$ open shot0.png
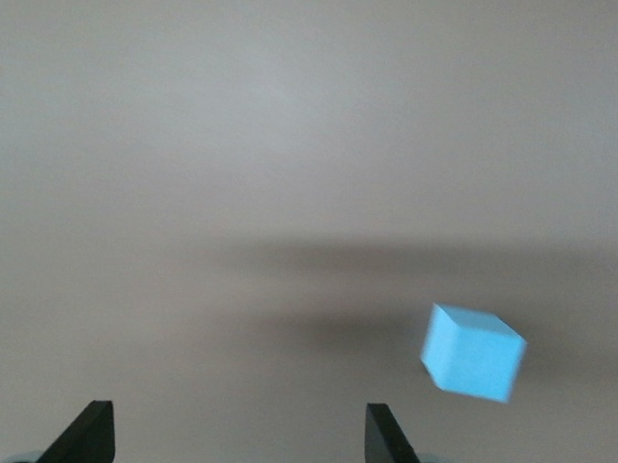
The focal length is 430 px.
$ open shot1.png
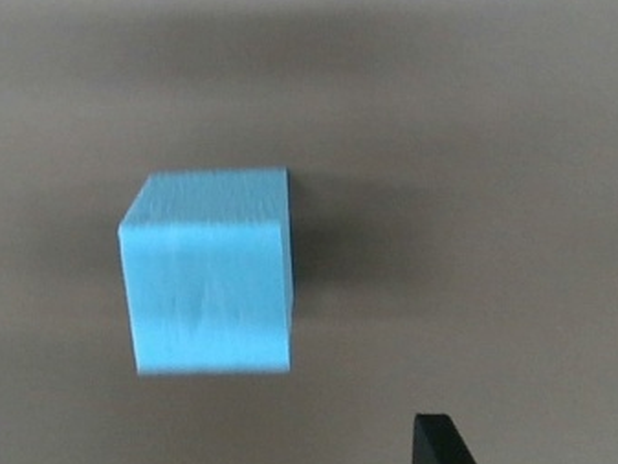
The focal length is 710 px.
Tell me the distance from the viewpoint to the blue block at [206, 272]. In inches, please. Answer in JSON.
{"estimate_in": 10.4}

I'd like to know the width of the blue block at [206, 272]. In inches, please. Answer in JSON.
{"estimate_in": 2.5}

